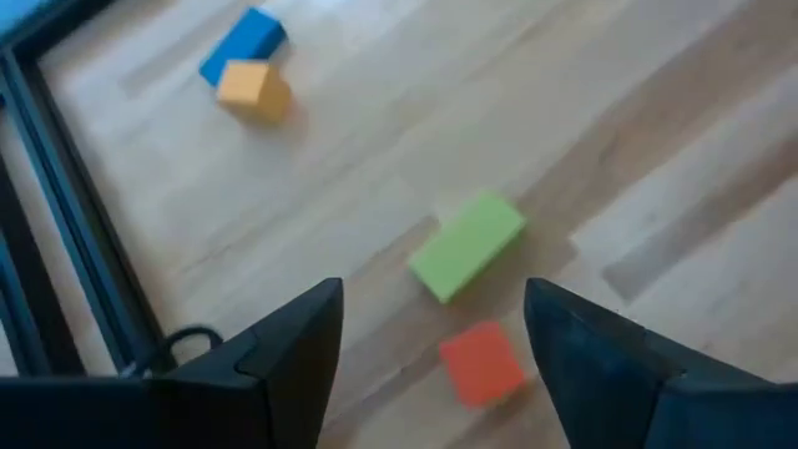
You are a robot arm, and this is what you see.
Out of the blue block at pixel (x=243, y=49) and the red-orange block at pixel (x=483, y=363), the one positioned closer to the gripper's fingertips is the red-orange block.
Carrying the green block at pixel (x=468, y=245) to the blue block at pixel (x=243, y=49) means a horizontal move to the left in the frame.
